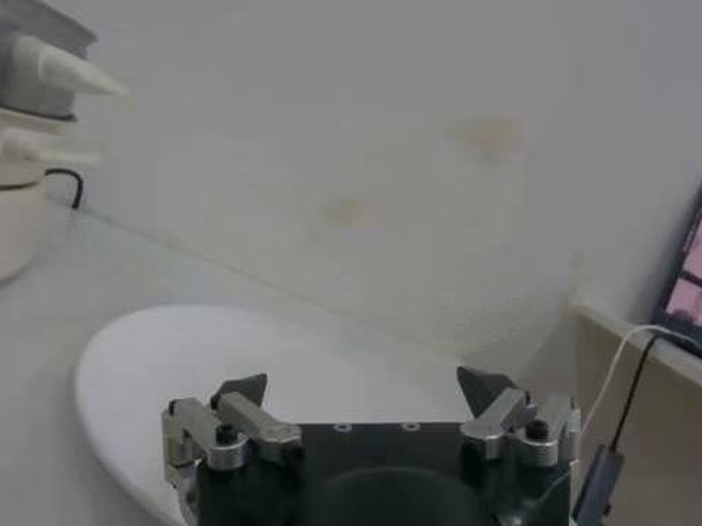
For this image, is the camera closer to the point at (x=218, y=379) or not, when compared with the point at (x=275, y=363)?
Yes.
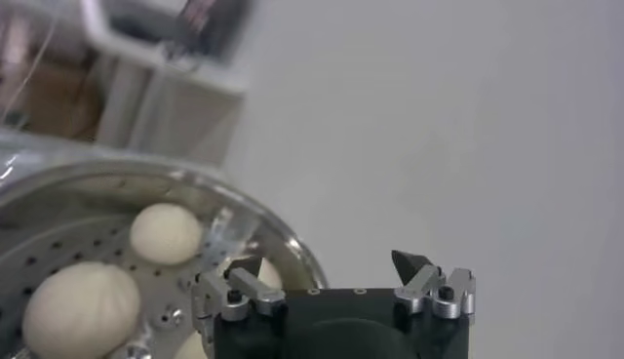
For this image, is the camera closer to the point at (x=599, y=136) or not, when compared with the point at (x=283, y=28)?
Yes.
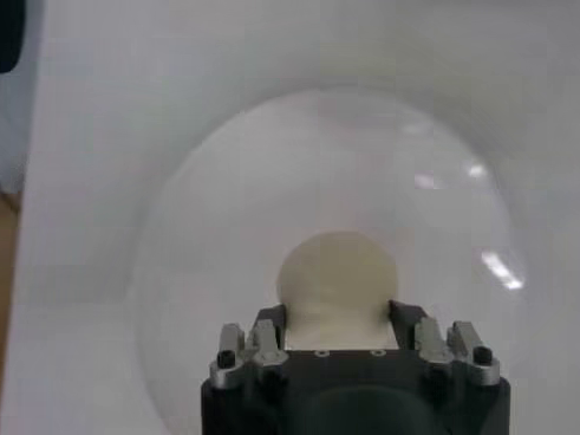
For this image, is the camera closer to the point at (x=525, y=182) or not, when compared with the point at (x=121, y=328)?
No.
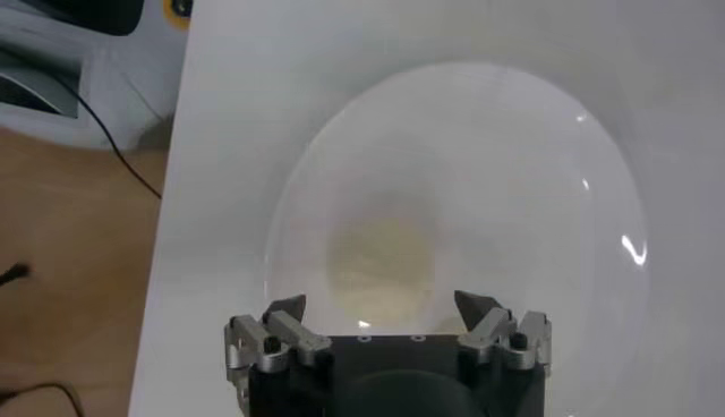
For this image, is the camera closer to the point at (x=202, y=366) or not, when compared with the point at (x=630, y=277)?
Yes.
